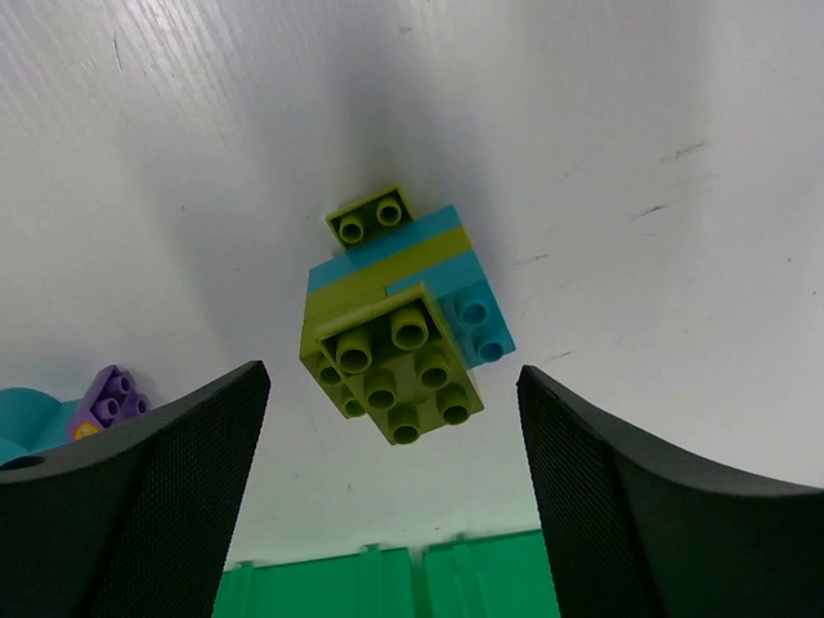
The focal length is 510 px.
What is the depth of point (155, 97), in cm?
18.4
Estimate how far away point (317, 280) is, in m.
0.206
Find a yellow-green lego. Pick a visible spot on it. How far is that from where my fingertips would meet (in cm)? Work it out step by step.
Where the fingertips would meet: pixel (390, 372), depth ≈ 14.9 cm
Yellow-green lego: pixel (362, 222), depth ≈ 21.1 cm
Forward = object depth - fingertip depth = 21.1 - 14.9 = 6.2 cm
Right of the fingertips ≈ -1.4 cm
Down from the fingertips ≈ -5.5 cm
Total distance = √(forward² + right² + down²) = √(6.2² + (-1.4)² + (-5.5)²) = 8.4 cm
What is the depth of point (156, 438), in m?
0.088
